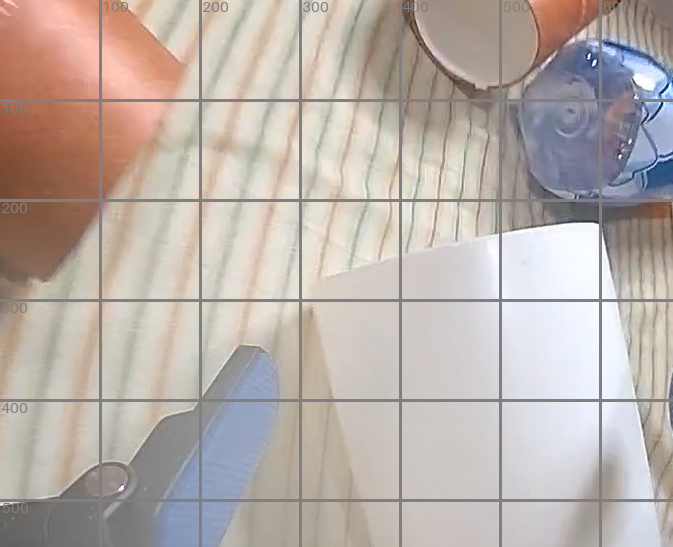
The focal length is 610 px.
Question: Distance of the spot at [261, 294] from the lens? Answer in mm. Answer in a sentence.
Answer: The range from the camera to the spot at [261, 294] is 162 mm.

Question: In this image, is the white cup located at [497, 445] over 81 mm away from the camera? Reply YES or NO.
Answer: YES

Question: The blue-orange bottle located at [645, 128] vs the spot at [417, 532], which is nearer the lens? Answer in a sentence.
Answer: Looking at the blue-orange bottle located at [645, 128] and the spot at [417, 532], the camera sits closer to the spot at [417, 532].

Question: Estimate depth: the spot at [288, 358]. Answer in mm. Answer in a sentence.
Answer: From the viewpoint of this photo, the spot at [288, 358] is 162 mm away.

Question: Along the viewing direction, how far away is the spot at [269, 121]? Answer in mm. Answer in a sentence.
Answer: The camera is separated from the spot at [269, 121] by 174 mm.

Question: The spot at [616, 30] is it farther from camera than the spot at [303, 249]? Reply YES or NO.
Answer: YES

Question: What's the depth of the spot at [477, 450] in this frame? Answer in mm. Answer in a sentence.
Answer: From the look of it, the spot at [477, 450] is 114 mm from the camera.

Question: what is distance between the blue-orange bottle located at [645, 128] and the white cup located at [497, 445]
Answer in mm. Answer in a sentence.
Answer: Taking depth into account, the blue-orange bottle located at [645, 128] and the white cup located at [497, 445] are 138 mm apart.

